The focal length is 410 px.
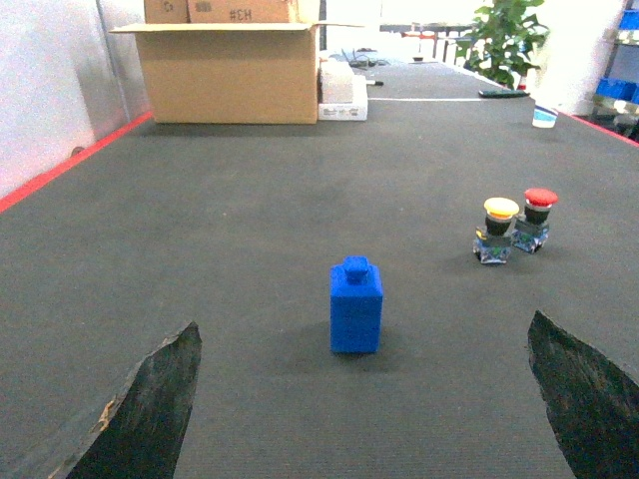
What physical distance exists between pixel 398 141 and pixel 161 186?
556 millimetres

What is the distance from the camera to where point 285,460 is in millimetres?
299

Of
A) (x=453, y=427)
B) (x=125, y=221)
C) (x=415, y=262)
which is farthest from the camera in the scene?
(x=125, y=221)

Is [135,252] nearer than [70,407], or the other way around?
[70,407]

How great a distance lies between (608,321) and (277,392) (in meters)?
0.349

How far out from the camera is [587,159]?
88.2 centimetres

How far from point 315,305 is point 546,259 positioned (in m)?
0.310

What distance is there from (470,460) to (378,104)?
123.3cm

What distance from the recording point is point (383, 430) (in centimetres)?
31.9

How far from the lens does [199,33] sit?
0.987m

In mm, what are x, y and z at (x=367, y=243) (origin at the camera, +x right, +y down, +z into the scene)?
(54, -7, 559)

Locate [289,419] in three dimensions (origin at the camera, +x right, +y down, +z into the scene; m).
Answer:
(-0.032, 0.139, 0.327)

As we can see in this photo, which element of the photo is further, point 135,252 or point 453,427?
point 135,252

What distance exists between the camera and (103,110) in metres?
1.033

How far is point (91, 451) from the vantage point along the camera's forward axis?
0.061 meters

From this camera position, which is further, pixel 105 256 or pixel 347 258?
pixel 105 256

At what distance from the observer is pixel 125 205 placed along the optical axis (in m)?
0.682

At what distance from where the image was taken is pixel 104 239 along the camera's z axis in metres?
0.579

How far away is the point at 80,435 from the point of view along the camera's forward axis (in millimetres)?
63

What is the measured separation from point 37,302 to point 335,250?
357mm

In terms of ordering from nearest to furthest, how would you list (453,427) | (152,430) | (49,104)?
1. (152,430)
2. (453,427)
3. (49,104)

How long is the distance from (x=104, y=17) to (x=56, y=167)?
474 millimetres

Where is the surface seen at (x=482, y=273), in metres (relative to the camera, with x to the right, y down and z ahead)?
(0.189, 0.030, 0.493)
